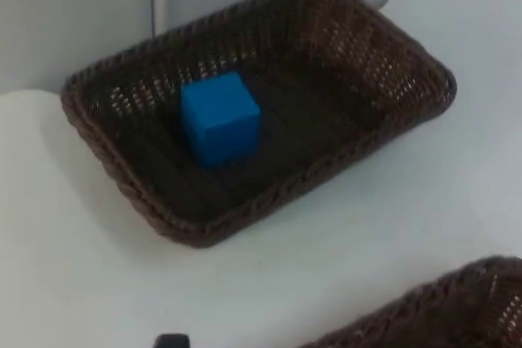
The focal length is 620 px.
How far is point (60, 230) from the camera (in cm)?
50.2
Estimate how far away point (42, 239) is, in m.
0.50
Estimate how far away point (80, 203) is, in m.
0.52
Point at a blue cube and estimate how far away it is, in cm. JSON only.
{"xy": [219, 119], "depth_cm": 48.4}
